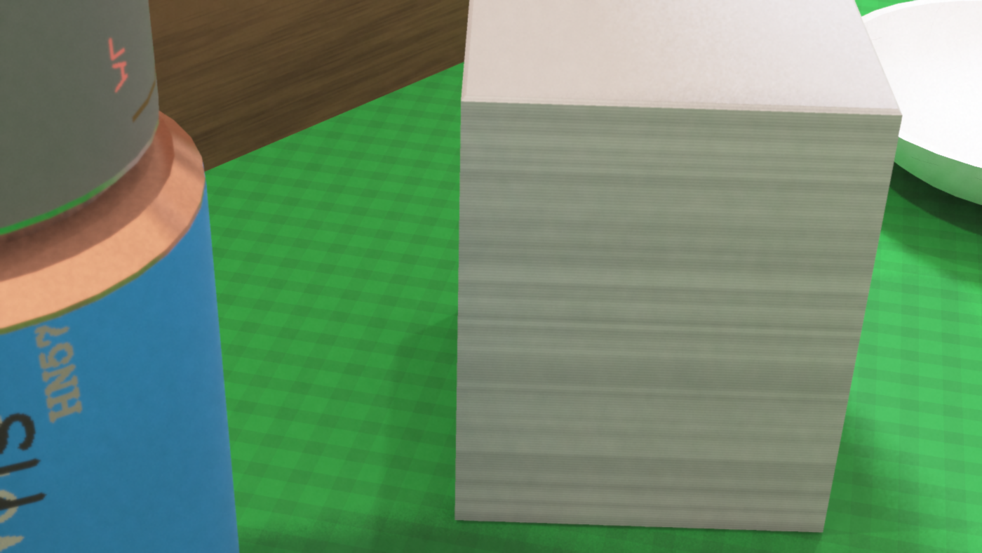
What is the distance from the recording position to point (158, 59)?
41.0cm

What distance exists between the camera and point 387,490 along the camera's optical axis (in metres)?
0.329

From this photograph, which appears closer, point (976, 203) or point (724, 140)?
point (724, 140)

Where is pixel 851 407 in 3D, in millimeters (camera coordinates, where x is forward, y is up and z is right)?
(357, -30, 83)

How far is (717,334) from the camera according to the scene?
0.293 m

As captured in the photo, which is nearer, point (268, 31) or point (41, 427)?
point (41, 427)

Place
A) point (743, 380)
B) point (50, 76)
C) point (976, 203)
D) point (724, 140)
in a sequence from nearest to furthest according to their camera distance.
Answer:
point (50, 76)
point (724, 140)
point (743, 380)
point (976, 203)

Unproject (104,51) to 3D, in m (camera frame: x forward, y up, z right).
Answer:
(0.200, 0.029, -0.050)

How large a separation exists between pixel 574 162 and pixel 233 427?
0.115 meters

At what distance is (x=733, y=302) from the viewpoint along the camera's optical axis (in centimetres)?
28.9

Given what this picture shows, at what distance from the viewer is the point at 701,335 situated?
294 mm

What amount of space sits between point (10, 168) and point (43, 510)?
0.049 meters

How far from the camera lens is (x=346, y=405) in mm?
353

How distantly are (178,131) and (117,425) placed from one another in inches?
1.85

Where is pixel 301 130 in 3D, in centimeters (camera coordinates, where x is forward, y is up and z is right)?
(46.0, 4.3, -5.6)

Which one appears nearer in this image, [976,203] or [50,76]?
[50,76]

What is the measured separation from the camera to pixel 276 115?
450 mm

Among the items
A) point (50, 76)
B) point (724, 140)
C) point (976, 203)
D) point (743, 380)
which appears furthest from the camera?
point (976, 203)

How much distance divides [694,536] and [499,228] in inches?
3.28

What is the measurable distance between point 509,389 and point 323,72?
7.21 inches

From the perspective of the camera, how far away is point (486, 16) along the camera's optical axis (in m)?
0.295

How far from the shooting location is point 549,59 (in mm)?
280

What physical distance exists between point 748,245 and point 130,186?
4.62 inches
